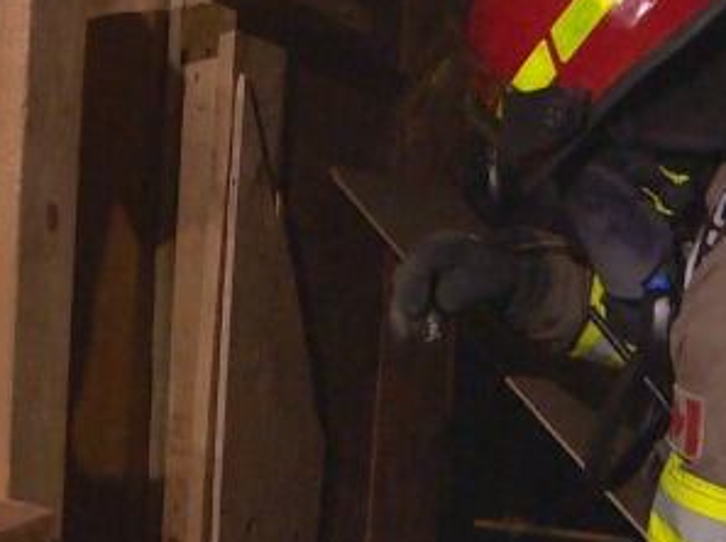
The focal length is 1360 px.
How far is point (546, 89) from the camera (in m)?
1.26
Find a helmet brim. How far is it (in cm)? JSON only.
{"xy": [683, 32], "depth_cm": 118.8}
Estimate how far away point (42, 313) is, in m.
1.14
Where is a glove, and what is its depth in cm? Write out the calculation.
Pixel: (451, 279)
Opposite edges: (392, 303), (517, 257)
Apparent size = sqrt((517 - 392)**2 + (303 - 257)**2) = 133 px
Actual size ~ 14.0 cm
Depth = focal length * actual size / apparent size = 1360 * 14.0 / 133 = 143.2 cm
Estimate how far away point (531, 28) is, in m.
1.29
